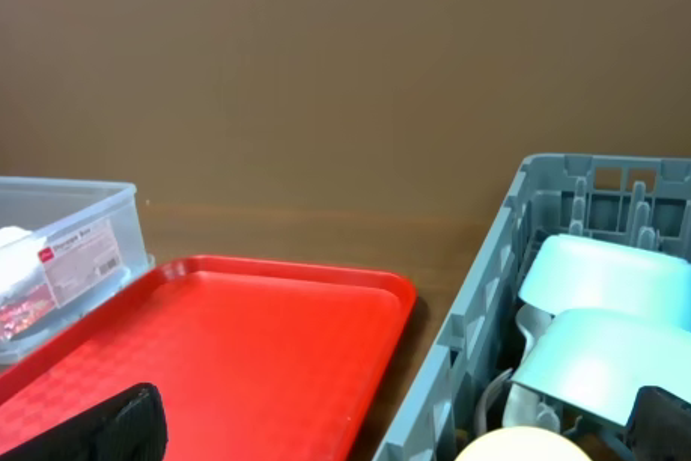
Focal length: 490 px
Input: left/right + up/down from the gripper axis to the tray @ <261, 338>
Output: Left by 12.3 cm / down by 19.5 cm.
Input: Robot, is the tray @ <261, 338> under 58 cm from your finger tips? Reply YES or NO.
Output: YES.
